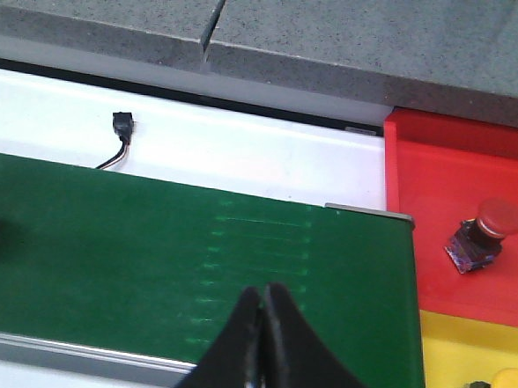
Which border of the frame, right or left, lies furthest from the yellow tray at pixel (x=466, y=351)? left
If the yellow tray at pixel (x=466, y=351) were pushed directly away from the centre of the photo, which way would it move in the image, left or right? right
